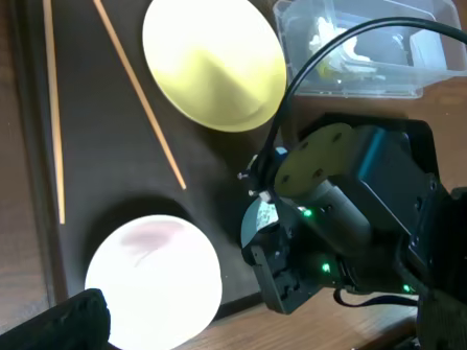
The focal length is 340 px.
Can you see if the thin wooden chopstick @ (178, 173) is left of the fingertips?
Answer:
yes
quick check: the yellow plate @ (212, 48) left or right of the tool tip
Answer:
left
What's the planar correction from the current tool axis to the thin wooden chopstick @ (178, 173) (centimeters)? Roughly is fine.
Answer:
9 cm left; 8 cm down
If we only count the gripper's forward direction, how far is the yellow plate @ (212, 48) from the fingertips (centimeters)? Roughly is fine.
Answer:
around 38 cm
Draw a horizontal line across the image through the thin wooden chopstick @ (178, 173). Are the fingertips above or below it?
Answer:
below
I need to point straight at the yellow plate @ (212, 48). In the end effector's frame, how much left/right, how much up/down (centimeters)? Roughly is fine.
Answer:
6 cm left; 4 cm up
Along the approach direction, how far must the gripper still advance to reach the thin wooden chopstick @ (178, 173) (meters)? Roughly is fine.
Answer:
around 0.27 m
